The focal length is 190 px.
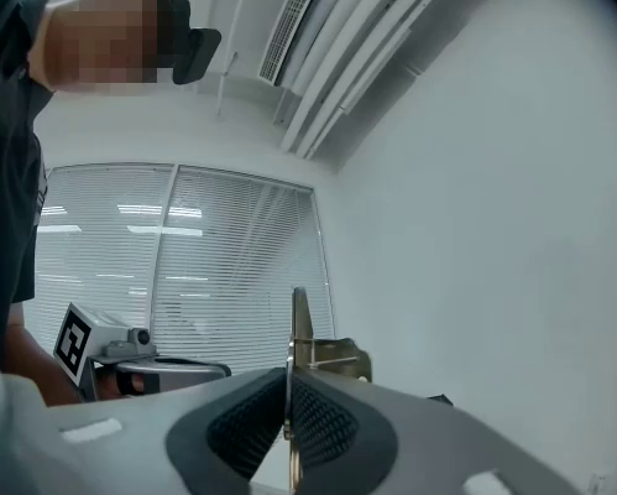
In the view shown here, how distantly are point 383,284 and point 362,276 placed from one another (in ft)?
0.684

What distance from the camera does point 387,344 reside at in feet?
3.541

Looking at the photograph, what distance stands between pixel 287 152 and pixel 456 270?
5.127 feet

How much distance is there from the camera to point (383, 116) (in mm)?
1304

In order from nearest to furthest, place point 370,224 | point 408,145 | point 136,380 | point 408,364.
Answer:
point 136,380, point 408,364, point 408,145, point 370,224

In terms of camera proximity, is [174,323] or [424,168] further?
[424,168]

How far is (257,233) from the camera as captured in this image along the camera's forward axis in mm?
1175

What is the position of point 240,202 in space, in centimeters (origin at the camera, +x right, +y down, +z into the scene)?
(-45.5, -31.5, 121.5)

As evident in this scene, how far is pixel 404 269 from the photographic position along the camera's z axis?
1.076 metres

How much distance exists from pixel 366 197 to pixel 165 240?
1418 millimetres

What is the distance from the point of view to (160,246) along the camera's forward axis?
85.3 centimetres

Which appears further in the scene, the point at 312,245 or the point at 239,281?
the point at 312,245

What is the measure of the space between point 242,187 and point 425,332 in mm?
1469

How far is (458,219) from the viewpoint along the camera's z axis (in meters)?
0.824

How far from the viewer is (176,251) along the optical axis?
0.890 metres

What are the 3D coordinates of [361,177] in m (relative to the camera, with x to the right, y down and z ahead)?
(0.442, -0.580, 1.519)

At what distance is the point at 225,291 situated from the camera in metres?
0.934

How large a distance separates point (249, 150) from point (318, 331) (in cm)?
149.1

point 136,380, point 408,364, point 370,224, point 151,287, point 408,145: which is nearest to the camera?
point 136,380

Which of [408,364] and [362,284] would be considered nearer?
[408,364]

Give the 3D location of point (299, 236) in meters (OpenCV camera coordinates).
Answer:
(-0.060, -0.075, 1.315)

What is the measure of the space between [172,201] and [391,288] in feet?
4.900

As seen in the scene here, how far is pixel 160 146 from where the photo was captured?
110.4cm
